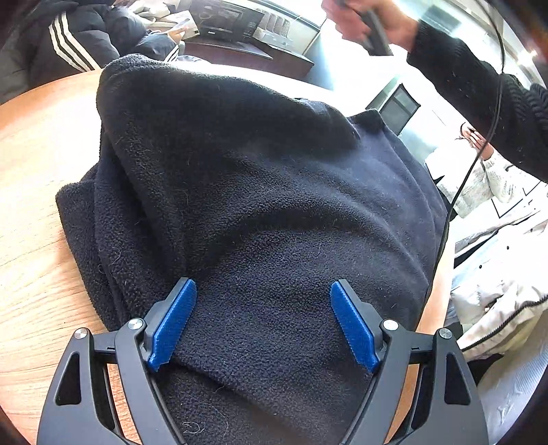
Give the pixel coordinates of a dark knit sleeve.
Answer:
(457, 74)

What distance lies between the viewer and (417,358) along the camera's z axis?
0.184ft

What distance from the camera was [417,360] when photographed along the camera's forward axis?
56 millimetres

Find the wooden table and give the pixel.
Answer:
(37,191)

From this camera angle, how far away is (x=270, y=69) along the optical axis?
1257 mm
